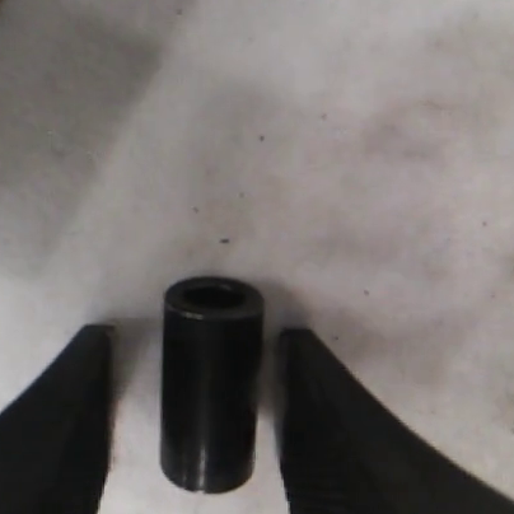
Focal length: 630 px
1. Give me a length estimate for the upright sleeve. A rough figure will do. Tell me briefly.
Probably 0.04 m.
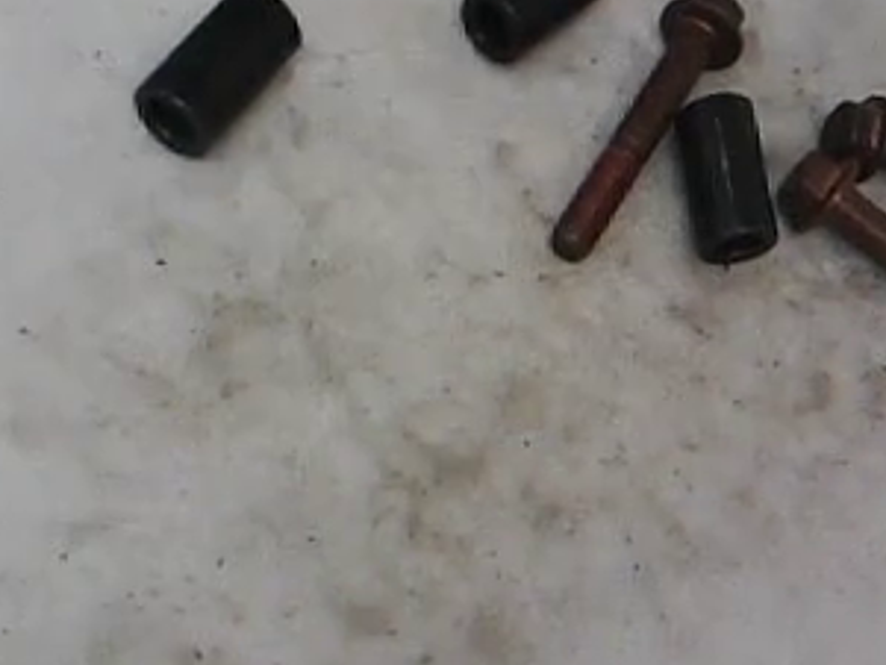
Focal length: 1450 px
2. Give me a length estimate for the end sleeve. A rough figure will do. Tell me briefly.
Probably 0.04 m.
